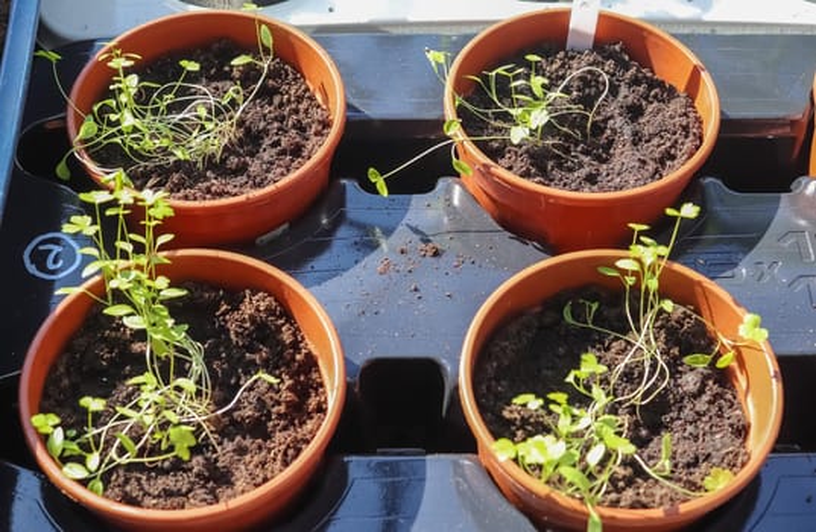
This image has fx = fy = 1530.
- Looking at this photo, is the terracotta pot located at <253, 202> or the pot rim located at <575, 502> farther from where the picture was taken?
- the terracotta pot
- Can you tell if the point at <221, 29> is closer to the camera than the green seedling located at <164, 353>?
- nope
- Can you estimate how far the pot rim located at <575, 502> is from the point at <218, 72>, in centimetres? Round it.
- 21 centimeters
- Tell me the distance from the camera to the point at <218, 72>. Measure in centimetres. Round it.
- 53 centimeters
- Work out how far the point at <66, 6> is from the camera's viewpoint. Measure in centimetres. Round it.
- 57 centimeters
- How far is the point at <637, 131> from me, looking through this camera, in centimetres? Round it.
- 51 centimeters
